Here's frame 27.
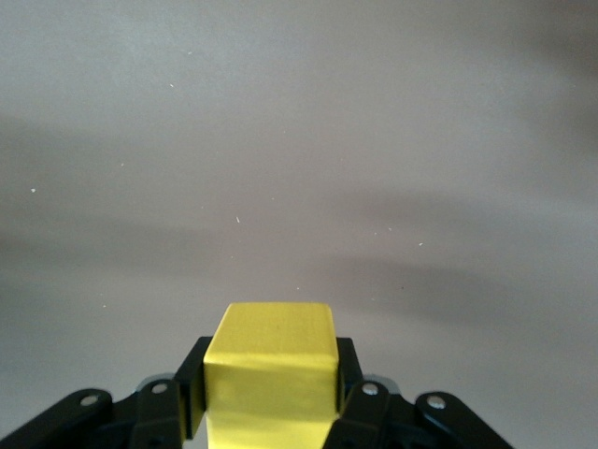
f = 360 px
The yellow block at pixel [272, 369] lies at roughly 5 in from the camera.
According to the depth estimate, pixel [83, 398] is 4 in from the camera.
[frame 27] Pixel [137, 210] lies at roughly 15 in from the camera.
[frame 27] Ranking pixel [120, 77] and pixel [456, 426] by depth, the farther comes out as pixel [120, 77].
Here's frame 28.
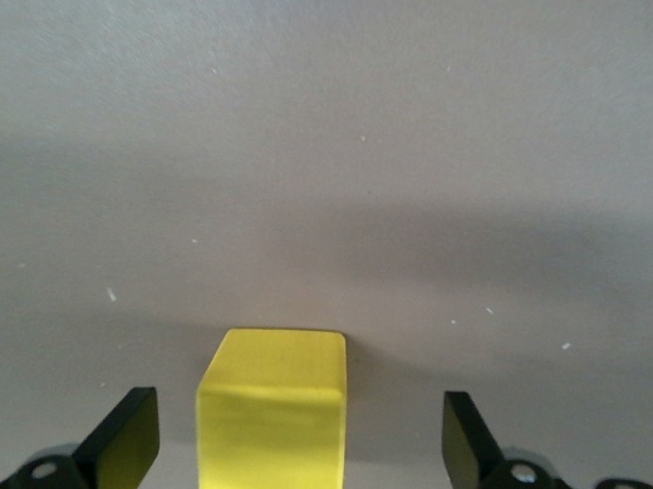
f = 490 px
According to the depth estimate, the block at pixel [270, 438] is 7 in from the camera.
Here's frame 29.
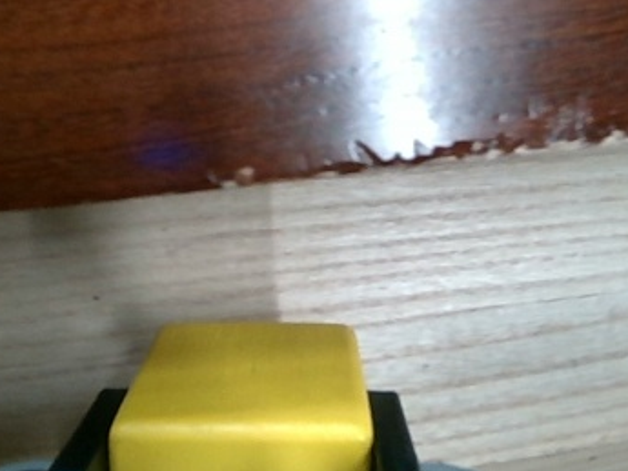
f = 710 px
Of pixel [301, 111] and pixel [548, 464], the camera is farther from pixel [548, 464].
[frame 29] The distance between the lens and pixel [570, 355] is 10 in.
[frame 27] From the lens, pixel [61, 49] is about 13 in away.
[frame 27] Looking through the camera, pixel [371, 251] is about 15 in away.
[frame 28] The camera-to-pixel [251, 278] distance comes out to 8 in.
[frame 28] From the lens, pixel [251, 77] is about 7 in away.
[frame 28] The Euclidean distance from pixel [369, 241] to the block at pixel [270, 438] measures 3 in.
